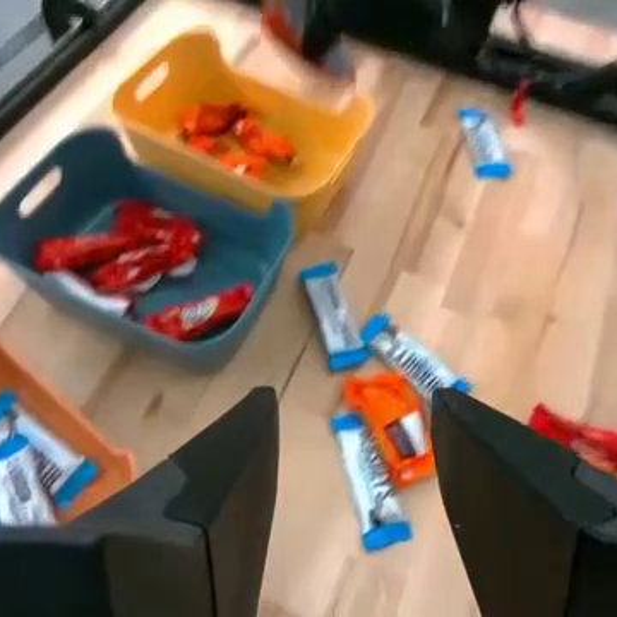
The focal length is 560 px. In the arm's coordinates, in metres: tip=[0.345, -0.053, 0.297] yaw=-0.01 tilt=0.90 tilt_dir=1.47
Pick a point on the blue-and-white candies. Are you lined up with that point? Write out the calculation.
Blue-and-white candies: at (352, 343)
Where the gripper would land if lowered vertically: (273, 579)
Offset right in the image ≈ 0.057 m
Offset up in the image ≈ 0.170 m
Image right, in the arm's axes = (cos(yaw), sin(yaw)) = (cos(-0.01), sin(-0.01)) = (1.000, -0.010)
Image up, in the arm's axes = (-sin(yaw), cos(yaw)) = (0.010, 1.000)
Move = offset right · image right + offset up · image up = 0.057 · (1.000, -0.010) + 0.170 · (0.010, 1.000) = (0.059, 0.169) m
Target = tip + move = (0.345, -0.053) + (0.059, 0.169) = (0.404, 0.116) m
Length of the move = √(0.059² + 0.169²) = 0.179 m
Lined up (within 0.02 m)? 0.179 ≥ 0.02, so no
